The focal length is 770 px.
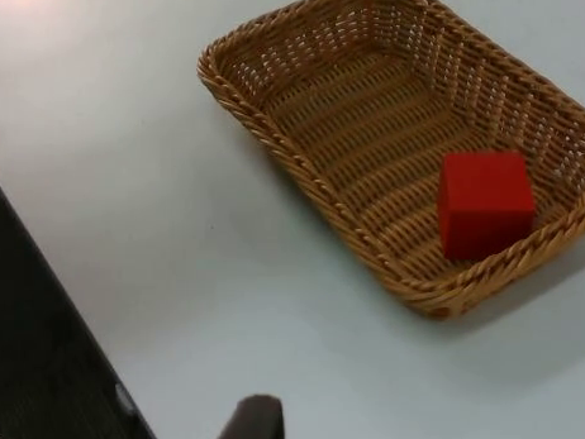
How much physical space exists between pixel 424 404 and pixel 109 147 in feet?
1.03

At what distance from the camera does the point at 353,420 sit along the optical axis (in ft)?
1.40

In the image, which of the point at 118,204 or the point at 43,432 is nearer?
the point at 118,204

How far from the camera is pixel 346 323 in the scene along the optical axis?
472mm

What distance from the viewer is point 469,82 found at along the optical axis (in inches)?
22.44

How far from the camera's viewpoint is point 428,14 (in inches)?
23.44

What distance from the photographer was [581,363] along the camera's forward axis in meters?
0.45

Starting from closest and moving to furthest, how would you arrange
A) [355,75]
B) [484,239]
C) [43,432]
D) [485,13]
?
[484,239] → [355,75] → [485,13] → [43,432]

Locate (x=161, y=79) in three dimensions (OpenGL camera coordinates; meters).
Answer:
(-0.109, 0.117, -0.652)

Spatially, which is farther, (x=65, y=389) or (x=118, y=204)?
(x=65, y=389)

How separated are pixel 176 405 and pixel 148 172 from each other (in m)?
0.20

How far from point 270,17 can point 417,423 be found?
334mm

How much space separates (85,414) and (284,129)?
2.853 feet

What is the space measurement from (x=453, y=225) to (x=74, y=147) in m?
0.30

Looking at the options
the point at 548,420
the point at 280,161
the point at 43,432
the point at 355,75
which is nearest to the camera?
the point at 548,420

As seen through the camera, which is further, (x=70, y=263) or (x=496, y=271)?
(x=70, y=263)

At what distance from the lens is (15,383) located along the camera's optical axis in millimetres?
1330

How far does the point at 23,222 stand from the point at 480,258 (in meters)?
0.31

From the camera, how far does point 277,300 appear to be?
48.7 centimetres

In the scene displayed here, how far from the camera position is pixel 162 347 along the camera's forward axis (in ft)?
1.53

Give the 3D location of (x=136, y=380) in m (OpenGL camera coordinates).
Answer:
(-0.091, -0.094, -0.450)

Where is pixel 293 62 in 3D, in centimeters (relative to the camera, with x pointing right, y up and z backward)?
(0.1, 12.4, -61.6)

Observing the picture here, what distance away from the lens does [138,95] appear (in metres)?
0.64
